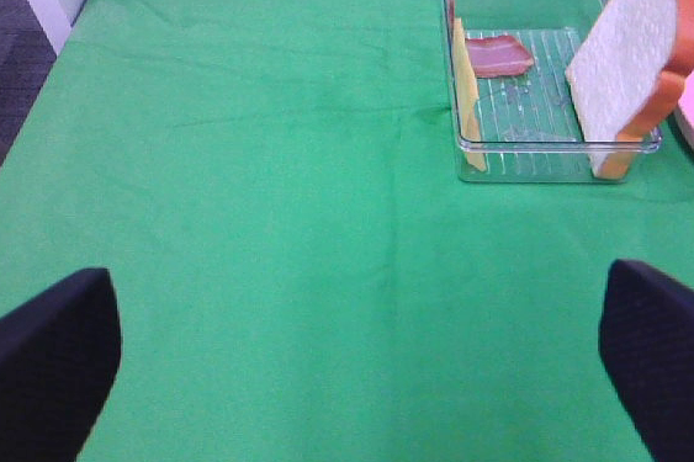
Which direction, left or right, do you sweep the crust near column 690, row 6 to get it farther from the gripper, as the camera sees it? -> Right
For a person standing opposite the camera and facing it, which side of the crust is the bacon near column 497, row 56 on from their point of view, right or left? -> Right
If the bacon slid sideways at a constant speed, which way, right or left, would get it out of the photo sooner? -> Right
